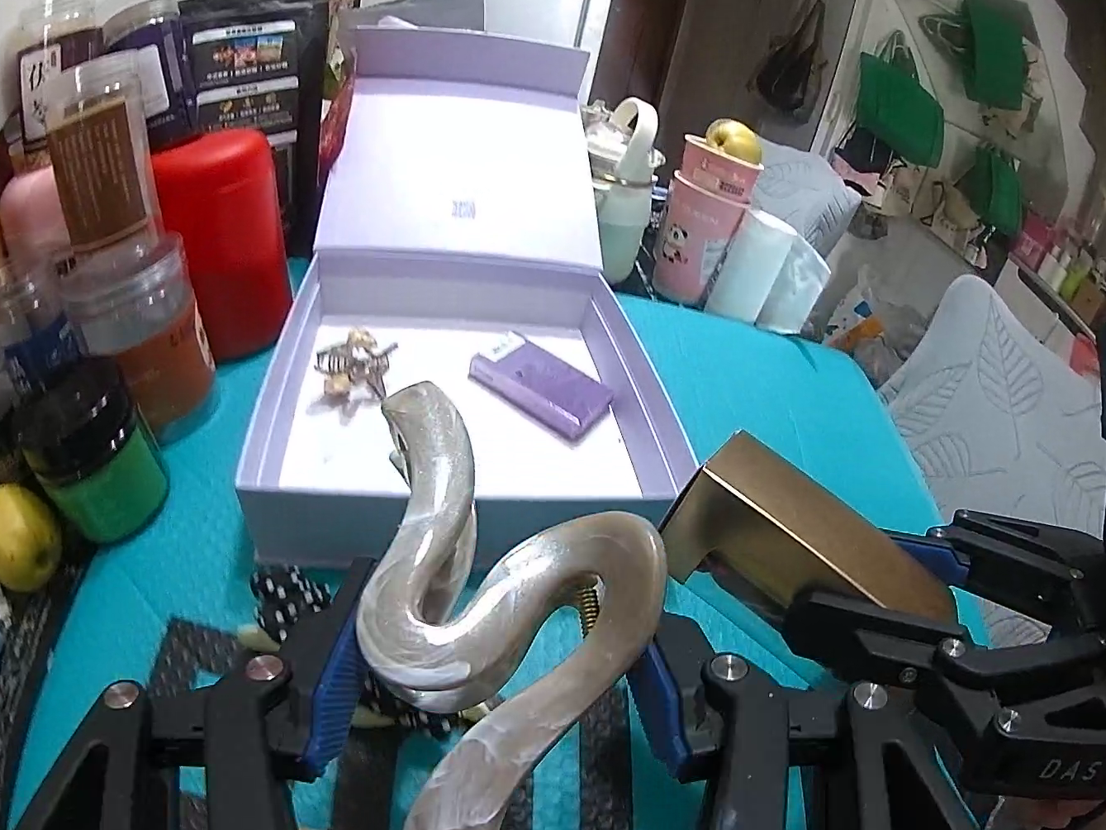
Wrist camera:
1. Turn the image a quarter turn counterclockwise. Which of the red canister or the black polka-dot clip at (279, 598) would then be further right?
The black polka-dot clip
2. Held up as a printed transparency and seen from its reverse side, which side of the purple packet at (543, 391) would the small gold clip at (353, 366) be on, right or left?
Right
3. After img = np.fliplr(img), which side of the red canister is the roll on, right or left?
Left
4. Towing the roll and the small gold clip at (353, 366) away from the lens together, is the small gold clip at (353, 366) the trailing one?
Yes
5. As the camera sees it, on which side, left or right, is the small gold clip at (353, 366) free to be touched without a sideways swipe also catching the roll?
Left
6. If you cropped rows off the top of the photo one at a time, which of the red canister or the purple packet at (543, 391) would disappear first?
The red canister
